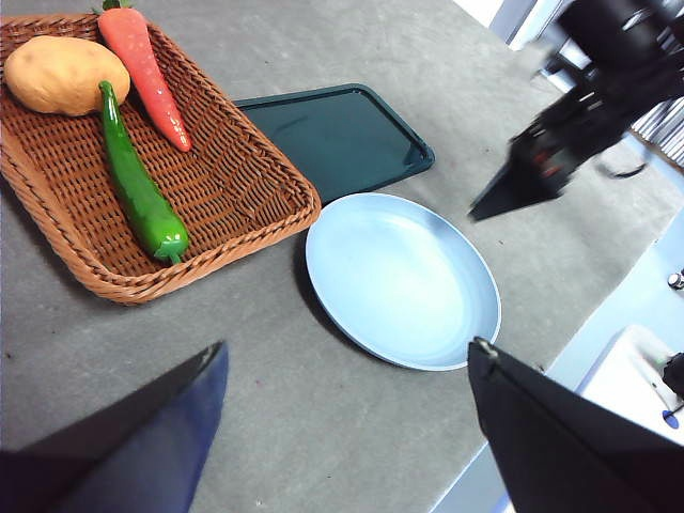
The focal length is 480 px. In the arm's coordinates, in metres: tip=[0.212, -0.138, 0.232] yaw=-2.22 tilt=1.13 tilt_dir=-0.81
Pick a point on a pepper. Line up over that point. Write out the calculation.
Pepper: at (137, 185)
Going straight down, the gripper lands: below the picture
Gap right in the picture ≈ -0.117 m
Gap up in the picture ≈ 0.228 m
Picture right, in the arm's axes = (cos(yaw), sin(yaw)) = (cos(-2.22), sin(-2.22)) = (-0.605, -0.797)
Picture up, in the arm's axes = (-sin(yaw), cos(yaw)) = (0.797, -0.605)
Move = gap right × picture right + gap up × picture up = -0.117 × (-0.605, -0.797) + 0.228 × (0.797, -0.605) = (0.253, -0.045) m
Goal = tip + move = (0.212, -0.138) + (0.253, -0.045) = (0.465, -0.183) m
Distance to move = √(0.253² + (-0.045)²) = 0.257 m
Already lined up (within 0.02 m)? 0.257 ≥ 0.02, so no
